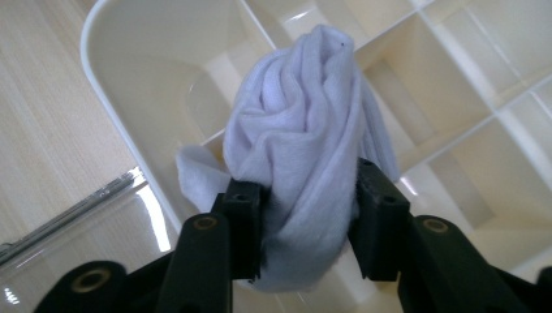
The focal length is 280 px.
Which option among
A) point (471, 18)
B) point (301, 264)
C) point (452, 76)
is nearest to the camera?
point (301, 264)

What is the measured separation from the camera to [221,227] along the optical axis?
0.067m

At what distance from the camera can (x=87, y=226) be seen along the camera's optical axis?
0.569ft

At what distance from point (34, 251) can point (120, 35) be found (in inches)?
5.94

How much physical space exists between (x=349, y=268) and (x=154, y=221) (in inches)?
4.66

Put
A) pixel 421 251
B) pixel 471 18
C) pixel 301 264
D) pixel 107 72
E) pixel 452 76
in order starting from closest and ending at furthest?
1. pixel 421 251
2. pixel 301 264
3. pixel 107 72
4. pixel 452 76
5. pixel 471 18

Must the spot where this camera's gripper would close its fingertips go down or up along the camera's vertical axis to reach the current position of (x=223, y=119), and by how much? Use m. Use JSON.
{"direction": "up", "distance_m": 0.029}

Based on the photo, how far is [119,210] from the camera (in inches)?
6.82

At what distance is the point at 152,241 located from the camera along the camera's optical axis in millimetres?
170

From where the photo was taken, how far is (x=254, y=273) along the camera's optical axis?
0.076 metres

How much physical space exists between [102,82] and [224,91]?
8.0 centimetres

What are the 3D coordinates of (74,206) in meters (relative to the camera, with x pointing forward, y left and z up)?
(0.175, 0.125, -0.031)

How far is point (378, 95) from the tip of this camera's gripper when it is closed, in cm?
8.7

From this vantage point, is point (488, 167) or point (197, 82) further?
point (197, 82)

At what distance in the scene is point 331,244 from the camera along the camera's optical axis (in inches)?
3.22

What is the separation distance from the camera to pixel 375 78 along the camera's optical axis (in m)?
0.169

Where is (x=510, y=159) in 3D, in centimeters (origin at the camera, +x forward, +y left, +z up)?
(13.1, -11.0, -0.2)

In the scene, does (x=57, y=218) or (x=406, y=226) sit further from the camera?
(x=57, y=218)

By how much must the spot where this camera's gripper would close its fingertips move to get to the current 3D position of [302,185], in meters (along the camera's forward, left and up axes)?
(-0.030, 0.001, -0.002)

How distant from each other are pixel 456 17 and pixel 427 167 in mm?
89

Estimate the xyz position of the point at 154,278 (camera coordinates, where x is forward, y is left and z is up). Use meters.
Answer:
(0.063, 0.027, -0.027)

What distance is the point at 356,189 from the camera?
8.5cm

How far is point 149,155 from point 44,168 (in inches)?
5.00

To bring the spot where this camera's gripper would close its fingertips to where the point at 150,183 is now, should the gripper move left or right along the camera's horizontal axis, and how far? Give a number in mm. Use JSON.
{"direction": "left", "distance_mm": 52}

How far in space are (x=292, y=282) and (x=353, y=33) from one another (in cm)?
15.0

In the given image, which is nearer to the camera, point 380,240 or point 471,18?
point 380,240

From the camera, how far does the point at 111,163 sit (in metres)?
0.177
